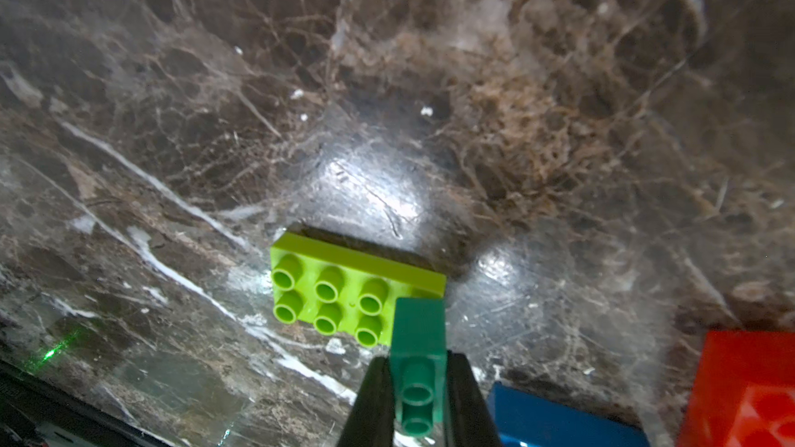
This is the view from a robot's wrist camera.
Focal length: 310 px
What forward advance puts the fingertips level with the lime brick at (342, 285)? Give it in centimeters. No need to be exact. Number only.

2

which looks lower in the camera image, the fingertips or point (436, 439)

point (436, 439)

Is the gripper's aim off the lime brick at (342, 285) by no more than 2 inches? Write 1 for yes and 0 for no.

1

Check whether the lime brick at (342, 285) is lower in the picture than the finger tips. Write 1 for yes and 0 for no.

0

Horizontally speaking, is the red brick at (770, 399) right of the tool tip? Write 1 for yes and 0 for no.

1

